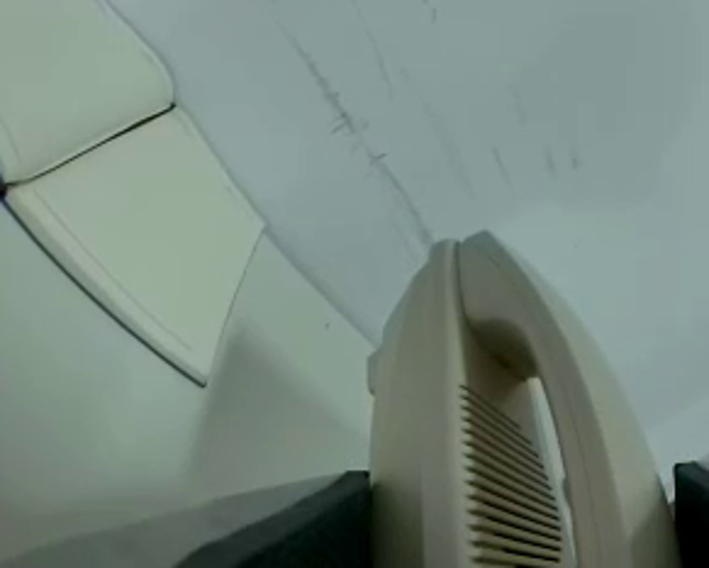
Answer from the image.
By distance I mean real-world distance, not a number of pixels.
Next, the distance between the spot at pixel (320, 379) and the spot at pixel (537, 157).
approximately 0.341 m
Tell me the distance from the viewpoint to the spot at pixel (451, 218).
approximately 0.424 m
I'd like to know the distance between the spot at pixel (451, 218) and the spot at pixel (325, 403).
approximately 0.246 m
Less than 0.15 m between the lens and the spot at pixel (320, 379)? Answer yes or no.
no
